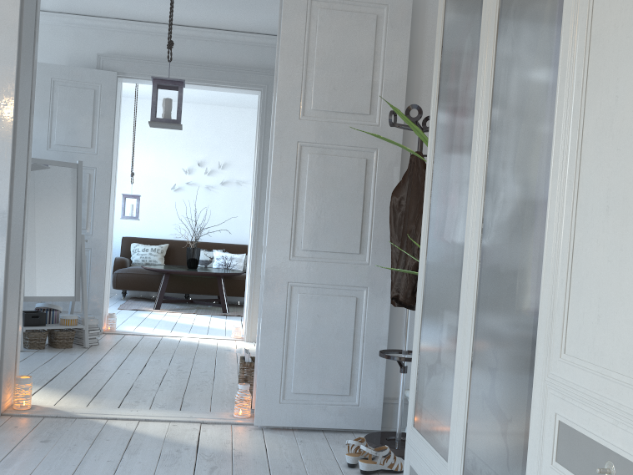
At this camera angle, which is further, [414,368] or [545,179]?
[545,179]

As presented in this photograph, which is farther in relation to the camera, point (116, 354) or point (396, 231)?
point (116, 354)

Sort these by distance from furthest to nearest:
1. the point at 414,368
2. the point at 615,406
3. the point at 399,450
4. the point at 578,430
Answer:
the point at 399,450 → the point at 414,368 → the point at 578,430 → the point at 615,406

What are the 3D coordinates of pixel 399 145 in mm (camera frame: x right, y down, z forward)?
(310, -341, 2761)

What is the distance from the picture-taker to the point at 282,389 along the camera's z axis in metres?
3.79

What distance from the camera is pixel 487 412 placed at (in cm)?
358

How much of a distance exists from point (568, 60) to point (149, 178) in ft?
32.0

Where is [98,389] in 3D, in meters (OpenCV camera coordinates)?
(-1.32, 0.92, 4.45)

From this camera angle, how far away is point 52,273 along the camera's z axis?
5.85 meters

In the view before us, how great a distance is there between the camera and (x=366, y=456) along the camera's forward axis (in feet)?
11.1

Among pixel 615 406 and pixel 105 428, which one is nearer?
pixel 615 406

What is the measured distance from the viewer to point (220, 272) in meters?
9.06

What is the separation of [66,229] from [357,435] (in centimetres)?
327

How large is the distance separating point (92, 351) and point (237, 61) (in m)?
2.91

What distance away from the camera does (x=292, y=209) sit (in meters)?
3.79

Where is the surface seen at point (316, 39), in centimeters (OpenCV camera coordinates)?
(0, -100, 380)

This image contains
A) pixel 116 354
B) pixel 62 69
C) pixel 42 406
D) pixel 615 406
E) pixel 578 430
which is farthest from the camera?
pixel 62 69

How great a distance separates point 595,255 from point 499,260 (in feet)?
8.81

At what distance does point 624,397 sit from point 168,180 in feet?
32.8

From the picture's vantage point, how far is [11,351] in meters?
3.83

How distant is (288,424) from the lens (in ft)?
12.4

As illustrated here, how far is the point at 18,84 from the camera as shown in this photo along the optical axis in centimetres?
371

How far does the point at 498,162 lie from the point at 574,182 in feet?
8.72
